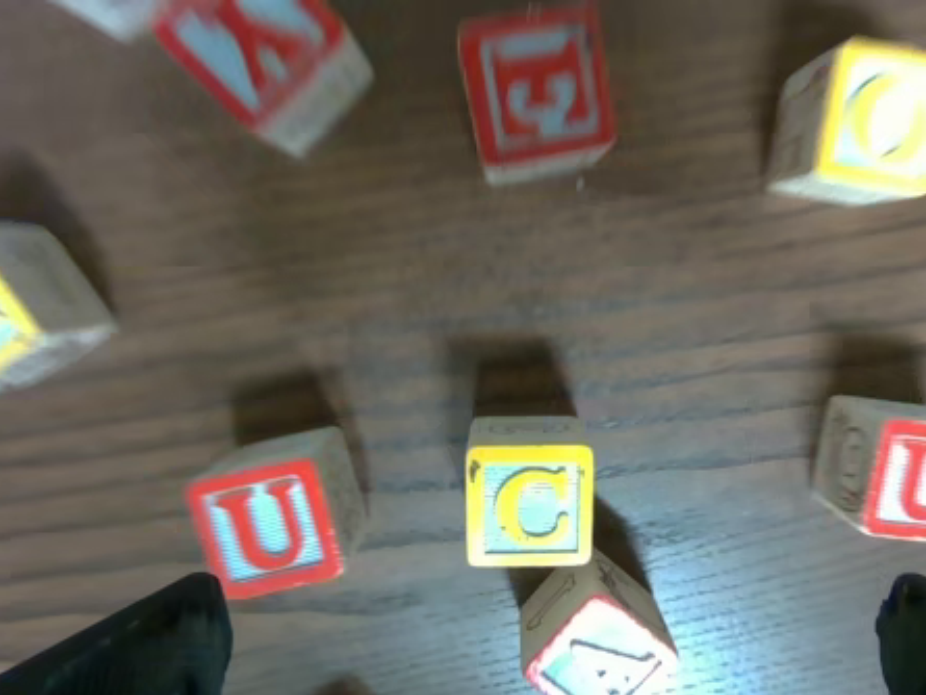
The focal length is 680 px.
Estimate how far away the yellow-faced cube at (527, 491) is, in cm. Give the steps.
Physical span: about 2.9 cm
Edge pixels: (467, 491), (592, 491)
Span in the image = 592 - 467 = 125 px
Distance from the camera = focal length * physical span / span in the image = 680 * 2.9 / 125 = 15.8 cm
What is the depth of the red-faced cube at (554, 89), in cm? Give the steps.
Physical span: about 3.0 cm
Edge pixels: (470, 105), (605, 81)
Span in the image = sqrt((605 - 470)^2 + (105 - 81)^2) = 137 px
Distance from the camera = focal length * physical span / span in the image = 680 * 3.0 / 137 = 14.9 cm
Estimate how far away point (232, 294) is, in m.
0.177
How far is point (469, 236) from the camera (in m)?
0.179
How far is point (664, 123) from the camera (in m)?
0.177
